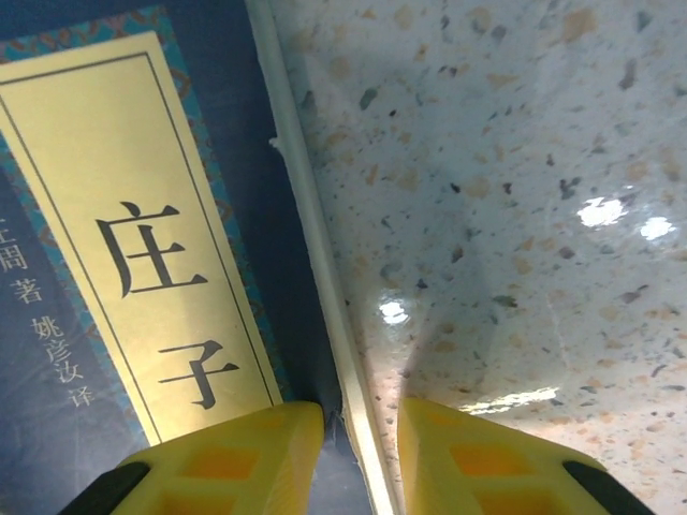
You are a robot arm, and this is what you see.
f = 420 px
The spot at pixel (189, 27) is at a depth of 6.0 centimeters.
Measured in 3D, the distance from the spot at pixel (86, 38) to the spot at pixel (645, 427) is 12.2 centimeters.
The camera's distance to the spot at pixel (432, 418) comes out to 7.8 centimeters.
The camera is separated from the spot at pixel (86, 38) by 6.1 centimeters.
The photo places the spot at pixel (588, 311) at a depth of 7.5 centimeters.
